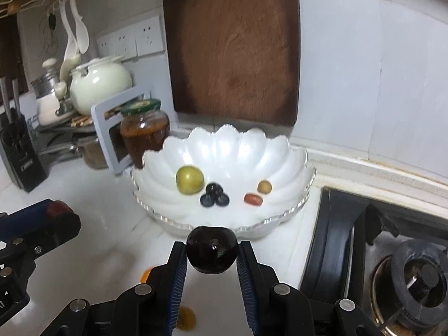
### If the knife block at pixel (x=25, y=169) and the jar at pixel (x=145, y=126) traded places, would the jar end up to the left or right of the knife block at pixel (x=25, y=169)?
Left.

### If someone blew on the jar from the side facing away from the middle of the photo, which way would it drift in the image, right or left?
Right.

### The arm must reach the knife block at pixel (x=25, y=169), starting from the small yellow fruit at pixel (x=189, y=176); which direction across the image is that, left or right?
Left.

